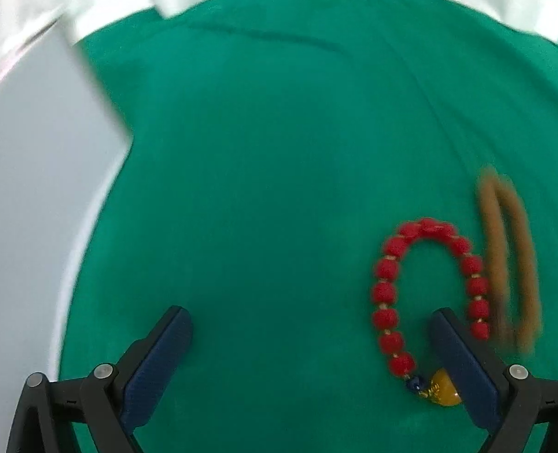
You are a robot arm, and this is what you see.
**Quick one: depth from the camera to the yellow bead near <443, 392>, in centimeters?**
9

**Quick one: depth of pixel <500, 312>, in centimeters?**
10

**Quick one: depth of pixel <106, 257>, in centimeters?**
13

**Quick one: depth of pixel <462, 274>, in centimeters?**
11

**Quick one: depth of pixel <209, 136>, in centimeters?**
16

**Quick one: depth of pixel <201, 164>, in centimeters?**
15

